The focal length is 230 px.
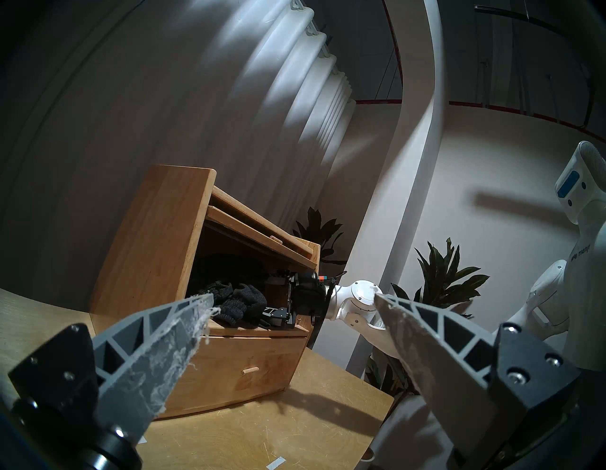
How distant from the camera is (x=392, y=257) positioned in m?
1.275

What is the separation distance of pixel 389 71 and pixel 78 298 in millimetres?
4106

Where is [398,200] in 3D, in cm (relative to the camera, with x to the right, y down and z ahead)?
(56.7, -18.9, 128.1)

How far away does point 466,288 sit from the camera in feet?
3.907

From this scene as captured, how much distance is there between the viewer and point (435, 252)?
4.296 feet

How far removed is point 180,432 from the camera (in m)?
0.287

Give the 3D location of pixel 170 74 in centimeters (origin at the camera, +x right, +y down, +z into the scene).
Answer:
(-58.3, -72.5, 91.9)

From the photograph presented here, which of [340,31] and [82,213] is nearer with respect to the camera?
[82,213]

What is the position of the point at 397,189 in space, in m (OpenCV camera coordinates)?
(0.571, -0.257, 1.307)

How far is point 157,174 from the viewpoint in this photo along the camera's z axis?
0.484 metres

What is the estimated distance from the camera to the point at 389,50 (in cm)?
272.6

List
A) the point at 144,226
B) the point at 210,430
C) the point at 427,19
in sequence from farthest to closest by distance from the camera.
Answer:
the point at 427,19 > the point at 144,226 > the point at 210,430

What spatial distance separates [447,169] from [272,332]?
196.3 cm

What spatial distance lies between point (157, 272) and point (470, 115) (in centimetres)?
256.4

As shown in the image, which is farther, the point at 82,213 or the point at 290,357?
the point at 82,213

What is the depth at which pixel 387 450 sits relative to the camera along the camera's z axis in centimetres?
126.4

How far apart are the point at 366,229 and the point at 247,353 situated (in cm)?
105.2

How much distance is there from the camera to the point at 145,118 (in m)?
0.895

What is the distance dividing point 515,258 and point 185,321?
2.060 m

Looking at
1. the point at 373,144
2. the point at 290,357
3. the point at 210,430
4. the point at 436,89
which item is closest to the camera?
the point at 210,430

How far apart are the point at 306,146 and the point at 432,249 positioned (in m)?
1.208

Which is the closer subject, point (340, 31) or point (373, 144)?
point (373, 144)

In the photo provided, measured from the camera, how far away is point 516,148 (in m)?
1.568
